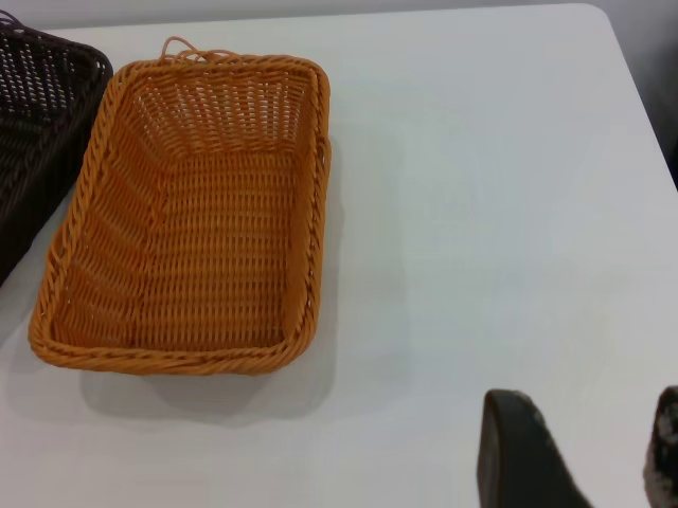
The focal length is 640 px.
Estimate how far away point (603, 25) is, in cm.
70.5
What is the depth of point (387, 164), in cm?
61.5
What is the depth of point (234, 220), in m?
0.587
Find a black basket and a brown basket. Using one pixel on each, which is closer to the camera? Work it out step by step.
Black basket: at (55, 78), depth ≈ 65.4 cm
Brown basket: at (184, 258), depth ≈ 56.6 cm
Compare the depths: 56.6 < 65.4
Closer to the camera: brown basket
